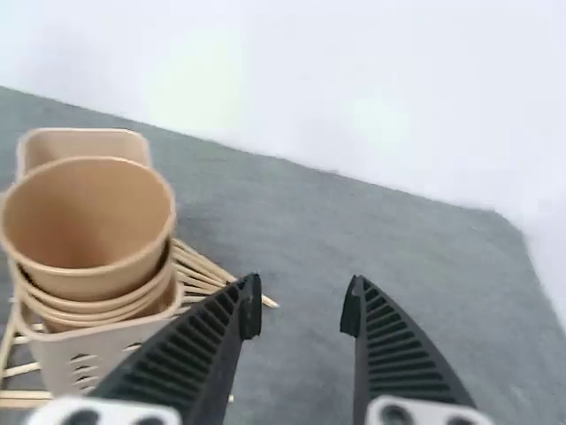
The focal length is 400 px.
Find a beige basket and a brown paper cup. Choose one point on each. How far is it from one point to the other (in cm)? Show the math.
Beige basket: at (75, 359), depth ~ 22.3 cm
Brown paper cup: at (87, 223), depth ~ 24.0 cm
Difference in the image plane ~ 7.4 cm
Depth difference = 24.0 - 22.3 = 1.7 cm
Distance = sqrt(difference in the image plane**2 + depth difference**2) = sqrt(7.4**2 + 1.7**2) = 7.6 cm
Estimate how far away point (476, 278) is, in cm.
50.2
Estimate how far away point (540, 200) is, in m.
0.62
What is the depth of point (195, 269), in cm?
41.0
